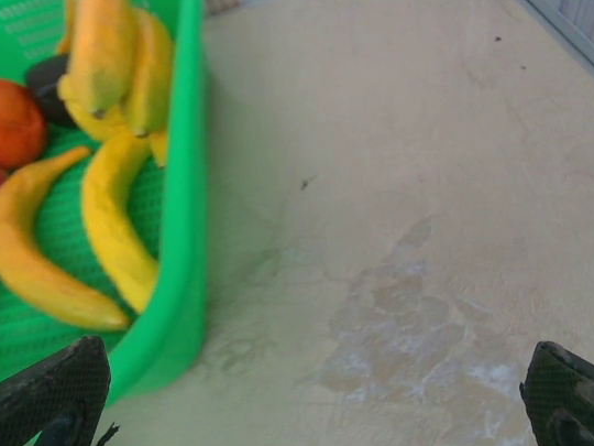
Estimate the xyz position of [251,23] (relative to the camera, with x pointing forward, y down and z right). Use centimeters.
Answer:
(43.5, -20.1, -4.6)

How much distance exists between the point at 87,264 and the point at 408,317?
21.8 cm

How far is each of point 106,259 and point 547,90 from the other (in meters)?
0.320

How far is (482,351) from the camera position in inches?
8.75

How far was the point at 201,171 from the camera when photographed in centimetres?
22.4

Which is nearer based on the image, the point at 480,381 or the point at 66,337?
the point at 480,381

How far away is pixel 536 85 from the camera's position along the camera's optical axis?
0.306 m

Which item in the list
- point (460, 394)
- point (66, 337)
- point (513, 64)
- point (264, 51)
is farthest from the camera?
point (264, 51)

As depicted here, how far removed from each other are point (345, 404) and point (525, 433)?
8.6cm

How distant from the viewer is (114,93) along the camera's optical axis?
0.261m

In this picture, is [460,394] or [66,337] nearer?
[460,394]

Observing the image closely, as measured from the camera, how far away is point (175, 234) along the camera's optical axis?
18.8 centimetres

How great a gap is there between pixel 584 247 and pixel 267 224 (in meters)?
0.193

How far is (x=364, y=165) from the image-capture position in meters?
0.305

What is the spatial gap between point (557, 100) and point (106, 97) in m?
0.297

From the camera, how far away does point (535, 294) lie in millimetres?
230

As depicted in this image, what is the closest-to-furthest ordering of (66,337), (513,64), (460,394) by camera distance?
(460,394) → (66,337) → (513,64)

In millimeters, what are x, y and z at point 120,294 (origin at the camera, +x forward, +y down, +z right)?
(282, 46, -113)

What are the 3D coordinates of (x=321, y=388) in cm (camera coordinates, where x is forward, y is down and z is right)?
(23.4, 8.9, 1.4)

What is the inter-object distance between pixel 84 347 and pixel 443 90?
31.0 centimetres

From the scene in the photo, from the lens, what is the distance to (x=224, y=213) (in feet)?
1.027

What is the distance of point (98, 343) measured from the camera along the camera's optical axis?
9.2cm
